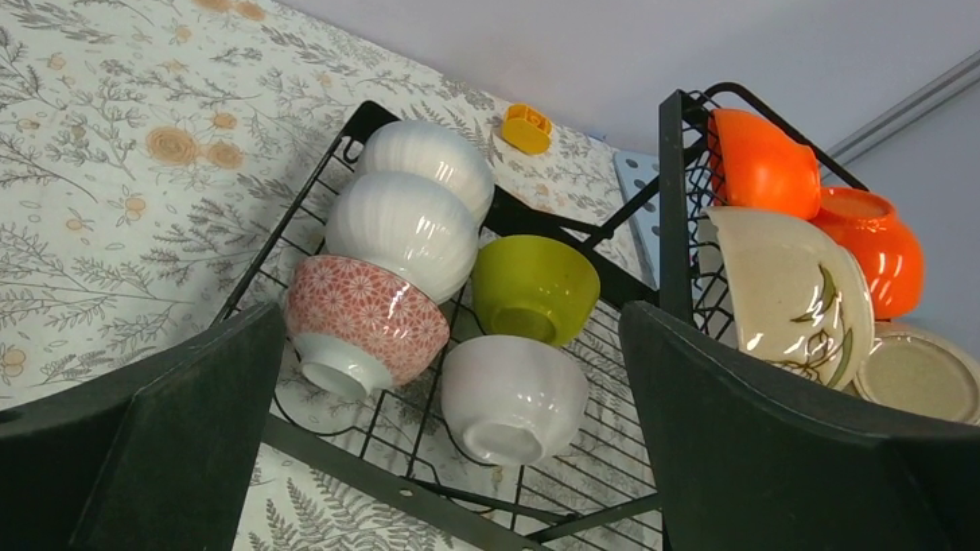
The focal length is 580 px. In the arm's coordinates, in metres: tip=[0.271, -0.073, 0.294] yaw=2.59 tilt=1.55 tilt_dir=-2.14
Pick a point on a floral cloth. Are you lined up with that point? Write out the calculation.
Floral cloth: pixel (125, 100)
Spot straight below the gripper: (213, 520)
Offset right in the picture ≈ -0.147 m
Offset up in the picture ≈ 0.296 m
Picture right, in the arm's axes = (cos(yaw), sin(yaw)) = (cos(2.59), sin(2.59)) = (-0.852, 0.524)
Picture up, in the arm's axes = (-sin(yaw), cos(yaw)) = (-0.524, -0.852)
Move = offset right * picture right + offset up * picture up = -0.147 * (-0.852, 0.524) + 0.296 * (-0.524, -0.852) = (-0.030, -0.329) m
New position = tip + move = (0.271, -0.073) + (-0.030, -0.329) = (0.241, -0.402) m
Length of the move = sqrt((-0.030)^2 + (-0.329)^2) = 0.330 m
Lined up (within 0.02 m)? 0.330 >= 0.02, so no
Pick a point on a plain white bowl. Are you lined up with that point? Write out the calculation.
Plain white bowl: pixel (399, 227)
Spot straight below the gripper: (213, 520)
Offset right in the picture ≈ 0.056 m
Offset up in the picture ≈ 0.172 m
Picture right, in the arm's axes = (cos(yaw), sin(yaw)) = (cos(2.59), sin(2.59)) = (-0.852, 0.524)
Picture up, in the arm's axes = (-sin(yaw), cos(yaw)) = (-0.524, -0.852)
Move = offset right * picture right + offset up * picture up = 0.056 * (-0.852, 0.524) + 0.172 * (-0.524, -0.852) = (-0.138, -0.117) m
New position = tip + move = (0.271, -0.073) + (-0.138, -0.117) = (0.133, -0.190) m
Length of the move = sqrt((-0.138)^2 + (-0.117)^2) = 0.181 m
Lined up (within 0.02 m)? 0.181 >= 0.02, so no
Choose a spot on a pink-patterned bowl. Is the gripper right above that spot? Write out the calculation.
Pink-patterned bowl: pixel (366, 325)
Spot straight below the gripper: (213, 520)
Offset right in the picture ≈ 0.044 m
Offset up in the picture ≈ 0.095 m
Picture right, in the arm's axes = (cos(yaw), sin(yaw)) = (cos(2.59), sin(2.59)) = (-0.852, 0.524)
Picture up, in the arm's axes = (-sin(yaw), cos(yaw)) = (-0.524, -0.852)
Move = offset right * picture right + offset up * picture up = 0.044 * (-0.852, 0.524) + 0.095 * (-0.524, -0.852) = (-0.087, -0.058) m
New position = tip + move = (0.271, -0.073) + (-0.087, -0.058) = (0.184, -0.131) m
Length of the move = sqrt((-0.087)^2 + (-0.058)^2) = 0.105 m
Lined up (within 0.02 m)? 0.105 >= 0.02, so no
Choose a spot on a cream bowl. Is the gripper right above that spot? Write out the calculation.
Cream bowl: pixel (798, 302)
Spot straight below the gripper: (213, 520)
Offset right in the picture ≈ 0.179 m
Offset up in the picture ≈ 0.058 m
Picture right, in the arm's axes = (cos(yaw), sin(yaw)) = (cos(2.59), sin(2.59)) = (-0.852, 0.524)
Picture up, in the arm's axes = (-sin(yaw), cos(yaw)) = (-0.524, -0.852)
Move = offset right * picture right + offset up * picture up = 0.179 * (-0.852, 0.524) + 0.058 * (-0.524, -0.852) = (-0.183, 0.044) m
New position = tip + move = (0.271, -0.073) + (-0.183, 0.044) = (0.088, -0.029) m
Length of the move = sqrt((-0.183)^2 + 0.044^2) = 0.188 m
Lined up (within 0.02 m)? 0.188 >= 0.02, so no
